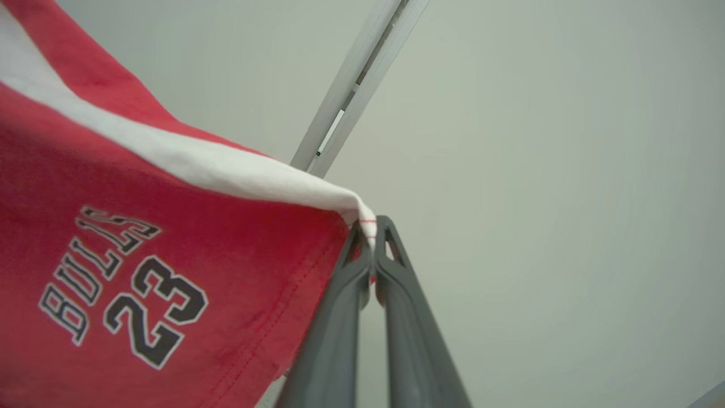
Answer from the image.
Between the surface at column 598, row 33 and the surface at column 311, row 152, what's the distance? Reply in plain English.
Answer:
About 0.565m.
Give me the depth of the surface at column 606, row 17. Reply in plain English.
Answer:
Maybe 0.457m.
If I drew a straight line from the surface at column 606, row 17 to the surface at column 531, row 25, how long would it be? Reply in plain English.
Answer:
Approximately 0.126m.
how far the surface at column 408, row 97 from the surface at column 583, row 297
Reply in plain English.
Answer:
~0.543m
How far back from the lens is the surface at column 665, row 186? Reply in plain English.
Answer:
Depth: 0.493m.
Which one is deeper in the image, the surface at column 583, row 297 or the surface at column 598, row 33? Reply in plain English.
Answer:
It would be the surface at column 583, row 297.
